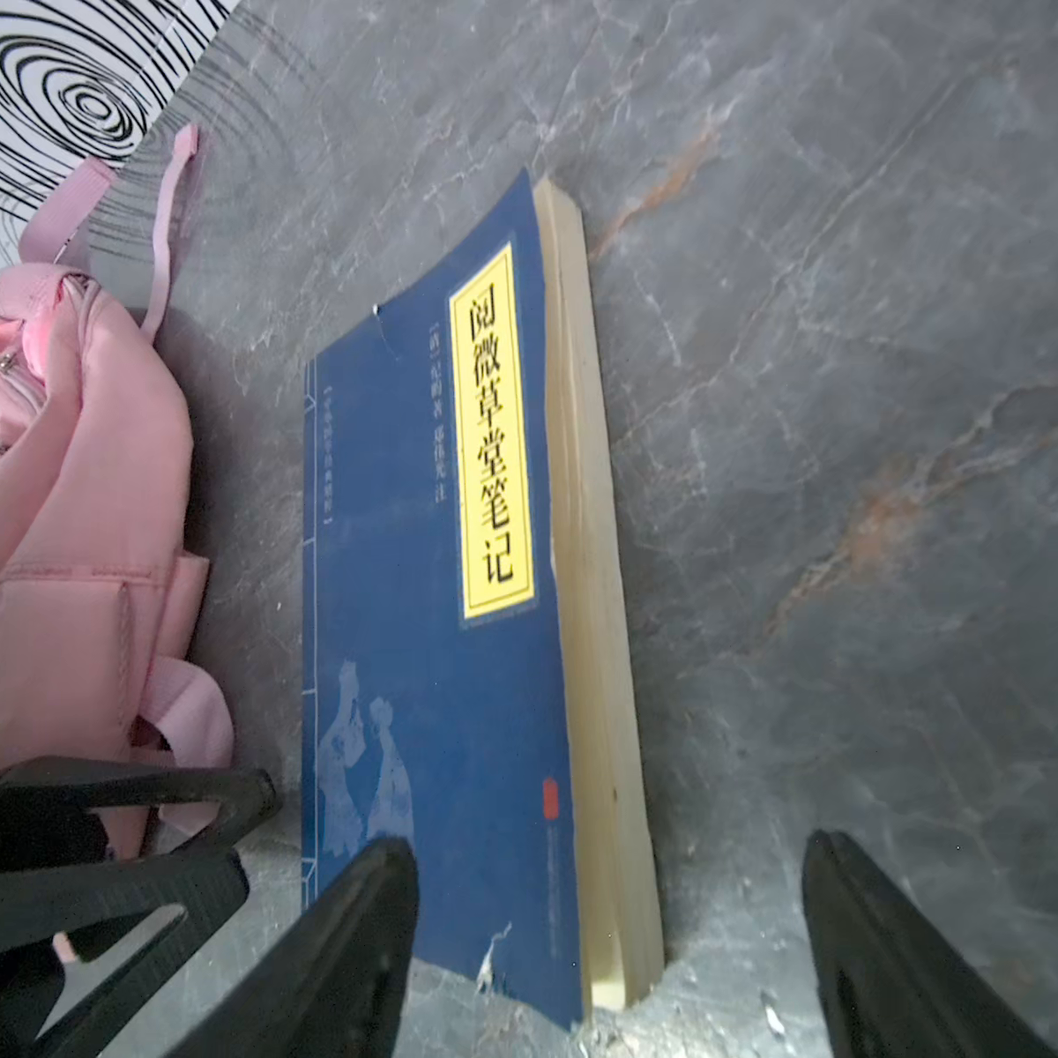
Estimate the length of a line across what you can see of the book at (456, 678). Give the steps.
Physical span ≈ 18.4 cm
Edges: (413, 285), (491, 988)
Apparent span = √((491 − 413)² + (988 − 285)²) = 707 px
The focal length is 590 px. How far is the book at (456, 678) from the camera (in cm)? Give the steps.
Distance from the camera = focal length × physical span / apparent span = 590 × 18.4 / 707 = 15.4 cm
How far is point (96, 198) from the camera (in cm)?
50.7
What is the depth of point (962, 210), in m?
0.115
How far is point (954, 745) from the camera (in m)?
0.104
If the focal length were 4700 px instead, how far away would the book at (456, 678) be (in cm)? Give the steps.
Distance from the camera = focal length × physical span / apparent span = 4700 × 18.4 / 707 = 122.3 cm
